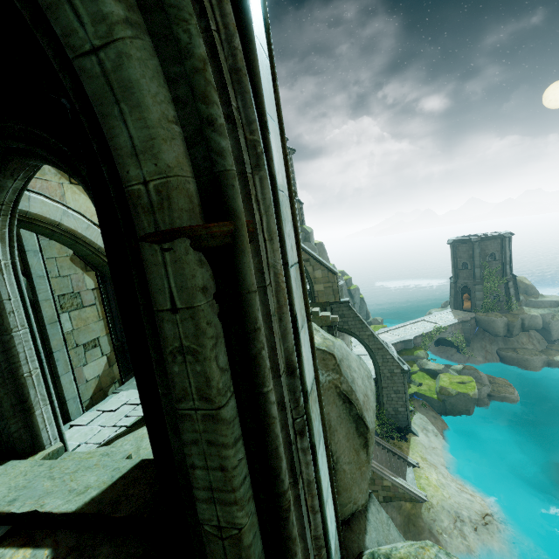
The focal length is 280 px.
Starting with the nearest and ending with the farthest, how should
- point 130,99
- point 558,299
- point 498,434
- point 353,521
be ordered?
point 130,99, point 353,521, point 498,434, point 558,299

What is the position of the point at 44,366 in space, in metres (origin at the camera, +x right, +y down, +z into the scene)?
(-4.26, 1.58, 5.08)

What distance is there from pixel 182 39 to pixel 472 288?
4400 cm

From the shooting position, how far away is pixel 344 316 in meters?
22.3

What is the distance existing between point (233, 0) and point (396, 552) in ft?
14.5

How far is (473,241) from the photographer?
35219 millimetres

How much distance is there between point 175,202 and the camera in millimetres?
1299

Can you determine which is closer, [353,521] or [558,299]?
[353,521]

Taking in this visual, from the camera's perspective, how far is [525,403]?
28.5 metres

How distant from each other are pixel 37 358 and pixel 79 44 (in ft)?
18.9

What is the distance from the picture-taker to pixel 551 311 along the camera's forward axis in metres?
34.9

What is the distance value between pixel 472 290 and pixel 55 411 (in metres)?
43.3

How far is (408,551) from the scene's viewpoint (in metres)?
2.56

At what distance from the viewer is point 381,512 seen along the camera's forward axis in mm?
3393

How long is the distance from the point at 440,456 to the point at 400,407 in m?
4.27

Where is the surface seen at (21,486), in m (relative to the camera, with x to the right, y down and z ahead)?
(-3.57, 2.85, 3.86)

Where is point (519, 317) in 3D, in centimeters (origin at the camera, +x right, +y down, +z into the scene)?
(2895, 459, 3375)

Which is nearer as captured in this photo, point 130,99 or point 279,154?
point 130,99

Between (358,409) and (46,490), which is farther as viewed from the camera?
(46,490)

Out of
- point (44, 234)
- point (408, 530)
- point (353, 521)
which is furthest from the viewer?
point (408, 530)

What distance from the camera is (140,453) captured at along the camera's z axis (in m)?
4.68

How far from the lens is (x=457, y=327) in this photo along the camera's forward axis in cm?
3472

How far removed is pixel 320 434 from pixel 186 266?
184 centimetres
